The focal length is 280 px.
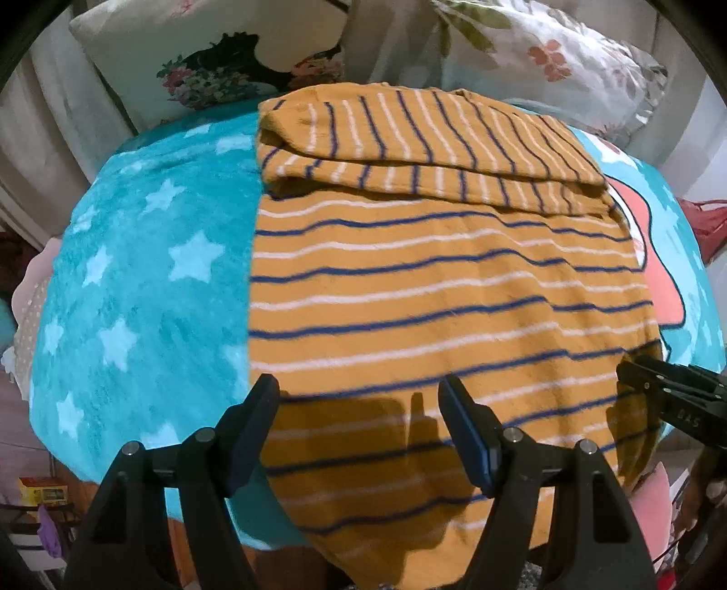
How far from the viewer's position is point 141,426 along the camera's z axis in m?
0.15

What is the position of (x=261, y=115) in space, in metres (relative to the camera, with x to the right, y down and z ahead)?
(-0.109, -0.211, 0.247)

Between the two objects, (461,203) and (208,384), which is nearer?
(208,384)

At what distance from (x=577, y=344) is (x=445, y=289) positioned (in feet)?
0.40

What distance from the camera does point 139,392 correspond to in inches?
6.39

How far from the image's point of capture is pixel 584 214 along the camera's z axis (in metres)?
0.22

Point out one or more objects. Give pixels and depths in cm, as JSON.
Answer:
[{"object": "mustard shirt", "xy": [432, 291], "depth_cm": 18.4}, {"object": "teal blanket", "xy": [136, 282], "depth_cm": 19.9}]

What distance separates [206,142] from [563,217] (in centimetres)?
42.2

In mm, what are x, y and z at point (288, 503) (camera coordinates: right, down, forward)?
(-42, 118, 130)

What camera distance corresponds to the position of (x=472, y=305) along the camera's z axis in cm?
17.8

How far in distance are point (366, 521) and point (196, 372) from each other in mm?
151

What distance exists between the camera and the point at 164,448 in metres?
0.07

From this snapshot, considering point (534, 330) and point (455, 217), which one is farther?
point (455, 217)

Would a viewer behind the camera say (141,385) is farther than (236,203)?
No

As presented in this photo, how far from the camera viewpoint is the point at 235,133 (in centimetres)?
27.4

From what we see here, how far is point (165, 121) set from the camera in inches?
11.72

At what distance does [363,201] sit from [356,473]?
0.20 m

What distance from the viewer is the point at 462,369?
16.1cm
